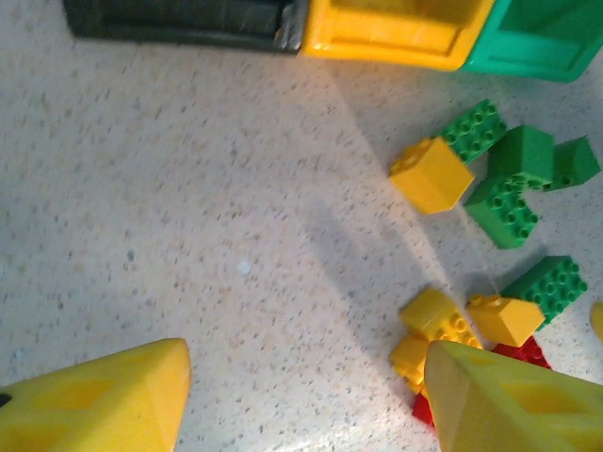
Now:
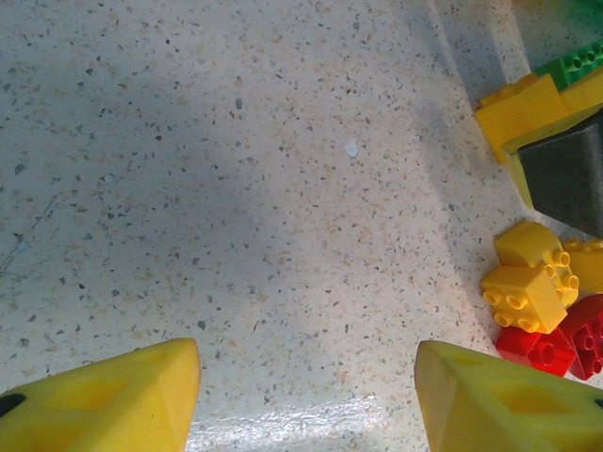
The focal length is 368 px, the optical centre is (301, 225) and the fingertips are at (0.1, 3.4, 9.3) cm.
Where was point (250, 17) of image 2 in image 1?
[130, 175]
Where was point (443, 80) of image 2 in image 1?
[327, 178]
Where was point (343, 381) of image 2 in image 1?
out of view
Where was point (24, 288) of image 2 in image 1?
out of view
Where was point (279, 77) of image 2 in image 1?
[165, 222]
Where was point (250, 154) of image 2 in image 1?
[147, 298]
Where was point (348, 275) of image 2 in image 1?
[255, 381]
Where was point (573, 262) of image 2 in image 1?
[476, 320]
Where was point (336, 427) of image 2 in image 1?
out of view
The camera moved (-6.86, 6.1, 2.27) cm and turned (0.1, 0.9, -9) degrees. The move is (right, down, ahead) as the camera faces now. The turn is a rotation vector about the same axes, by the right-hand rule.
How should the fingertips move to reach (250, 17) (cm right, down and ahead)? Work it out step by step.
Match in image 1: (130, 175)
Lens distortion: small
Corrected for the turn = (130, 175) rotated by (-0.1, -0.9, 9) degrees = (133, 149)
Parallax in y = 149 - 17 = 132 px
Pixels from centre = 149 - 225 = -76 px
Depth = (focal length · move down - pixels from centre · move ahead) / parallax = (368 · 6.1 - (-76) · 2.27) / 132 = (2244.8 - (-172.52)) / 132 = 2417.32 / 132 = 18.3 cm
Right of the camera ≈ -2.6 cm
Down from the camera ≈ -10.5 cm
From the fingertips = (right, down, depth) - fingertips = (-2.6, -10.5, 18.3) - (0.1, 3.4, 9.3) = (-2.7, -13.9, 9.0) cm
Between the fingers? no
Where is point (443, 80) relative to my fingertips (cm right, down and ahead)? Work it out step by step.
Match in image 1: (327, 178)
Lens distortion: small
Corrected for the turn = (327, 178) rotated by (-0.1, -0.9, 9) degrees = (328, 183)
Parallax in x = 328 - 443 = -115 px
Pixels from centre = 328 - 301 = 27 px
Depth = (focal length · move right - pixels from centre · move ahead) / parallax = (368 · (-6.86) - 27 · 2.27) / (-115) = (-2524.48 - 61.29) / (-115) = -2585.77 / (-115) = 22.5 cm
Right of the camera = (x - centre x) · depth / focal length = (443 - 301) · 22.5 / 368 = 8.7 cm
Down from the camera = (y - centre y) · depth / focal length = (80 - 225) · 22.5 / 368 = -8.9 cm
From the fingertips = (right, down, depth) - fingertips = (8.7, -8.9, 22.5) - (0.1, 3.4, 9.3) = (8.6, -12.3, 13.2) cm
Between the fingers? no
